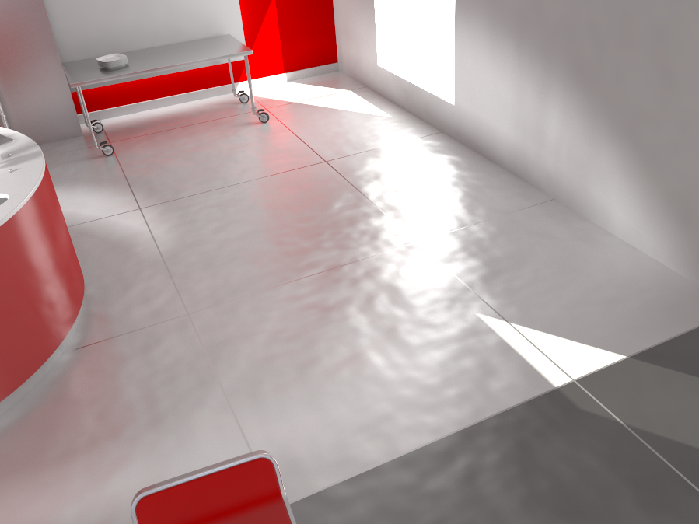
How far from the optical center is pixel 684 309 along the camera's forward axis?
366cm

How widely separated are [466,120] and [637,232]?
1888 mm

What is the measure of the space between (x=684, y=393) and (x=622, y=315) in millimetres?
606

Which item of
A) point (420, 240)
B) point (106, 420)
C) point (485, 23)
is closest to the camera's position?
point (106, 420)

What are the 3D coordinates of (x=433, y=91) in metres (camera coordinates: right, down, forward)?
(0.73, -1.49, 5.98)

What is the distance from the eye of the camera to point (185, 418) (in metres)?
3.26

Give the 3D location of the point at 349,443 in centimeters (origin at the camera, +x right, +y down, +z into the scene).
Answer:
(0, 80, 305)

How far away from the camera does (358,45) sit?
277 inches

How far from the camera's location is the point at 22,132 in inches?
247

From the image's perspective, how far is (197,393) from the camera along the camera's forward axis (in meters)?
3.40

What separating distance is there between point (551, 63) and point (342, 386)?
8.34 feet

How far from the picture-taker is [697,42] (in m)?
3.38

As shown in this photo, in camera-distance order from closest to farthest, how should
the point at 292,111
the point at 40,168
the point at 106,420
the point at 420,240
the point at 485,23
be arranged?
the point at 106,420, the point at 40,168, the point at 420,240, the point at 485,23, the point at 292,111

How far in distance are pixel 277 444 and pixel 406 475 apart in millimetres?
593

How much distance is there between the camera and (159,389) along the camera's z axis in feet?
11.3

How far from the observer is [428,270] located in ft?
13.6

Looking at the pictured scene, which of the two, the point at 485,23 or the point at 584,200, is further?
the point at 485,23

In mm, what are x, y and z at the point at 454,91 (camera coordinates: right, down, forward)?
(858, -1394, 5589)

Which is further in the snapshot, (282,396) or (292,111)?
(292,111)

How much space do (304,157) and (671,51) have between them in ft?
9.85

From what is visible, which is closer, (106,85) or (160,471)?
(160,471)

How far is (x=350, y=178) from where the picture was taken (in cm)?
532

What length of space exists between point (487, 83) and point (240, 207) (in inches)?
81.1
